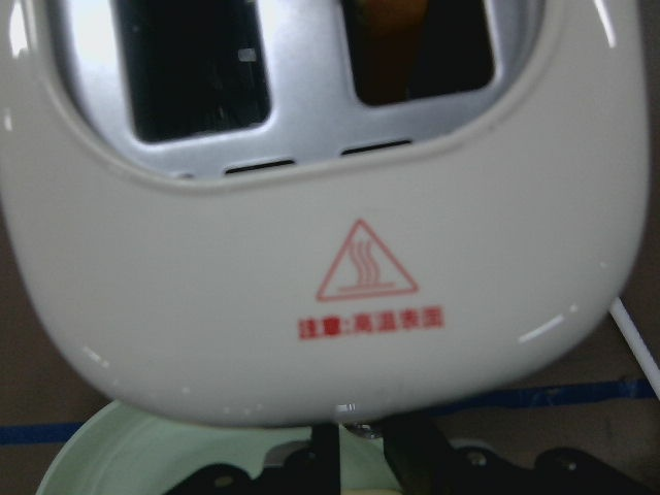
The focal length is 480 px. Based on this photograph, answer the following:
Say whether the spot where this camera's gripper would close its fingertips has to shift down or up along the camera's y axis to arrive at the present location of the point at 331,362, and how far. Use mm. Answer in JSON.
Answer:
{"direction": "up", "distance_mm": 37}

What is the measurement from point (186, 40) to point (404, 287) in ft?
0.252

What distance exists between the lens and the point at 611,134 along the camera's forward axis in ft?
0.282

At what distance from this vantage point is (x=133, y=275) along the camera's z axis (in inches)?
3.40

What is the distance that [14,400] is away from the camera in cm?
24.5

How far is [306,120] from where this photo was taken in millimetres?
89

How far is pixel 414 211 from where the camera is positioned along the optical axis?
0.278 ft

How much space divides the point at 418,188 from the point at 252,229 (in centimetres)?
3.0

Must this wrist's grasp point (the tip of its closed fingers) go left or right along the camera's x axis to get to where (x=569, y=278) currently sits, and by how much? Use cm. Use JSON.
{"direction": "right", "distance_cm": 3.1}

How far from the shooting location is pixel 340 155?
88 millimetres

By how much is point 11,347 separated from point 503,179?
260mm

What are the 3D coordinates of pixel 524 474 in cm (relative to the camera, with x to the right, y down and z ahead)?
(4.3, 5.0, 10.6)

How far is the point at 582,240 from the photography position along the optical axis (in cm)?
8.6

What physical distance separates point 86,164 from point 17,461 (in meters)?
0.234

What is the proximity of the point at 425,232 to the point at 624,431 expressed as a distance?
22.4cm

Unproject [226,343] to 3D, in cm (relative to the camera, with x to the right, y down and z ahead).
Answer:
(-1.9, 1.7, 8.6)

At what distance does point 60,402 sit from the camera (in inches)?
9.63

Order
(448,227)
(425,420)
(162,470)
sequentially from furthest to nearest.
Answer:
1. (162,470)
2. (425,420)
3. (448,227)

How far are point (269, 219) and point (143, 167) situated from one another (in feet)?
0.081

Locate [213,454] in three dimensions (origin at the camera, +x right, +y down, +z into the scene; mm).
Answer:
(-59, 103, 239)

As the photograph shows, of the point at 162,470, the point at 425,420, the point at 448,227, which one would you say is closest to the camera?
the point at 448,227

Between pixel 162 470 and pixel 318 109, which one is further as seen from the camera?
pixel 162 470

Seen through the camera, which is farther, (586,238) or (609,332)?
(609,332)

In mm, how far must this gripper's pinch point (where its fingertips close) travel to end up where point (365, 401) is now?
78

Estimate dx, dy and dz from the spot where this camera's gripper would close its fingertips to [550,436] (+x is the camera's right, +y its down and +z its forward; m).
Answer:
(0.098, 0.038, 0.081)

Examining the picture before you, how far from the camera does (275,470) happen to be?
0.115 m
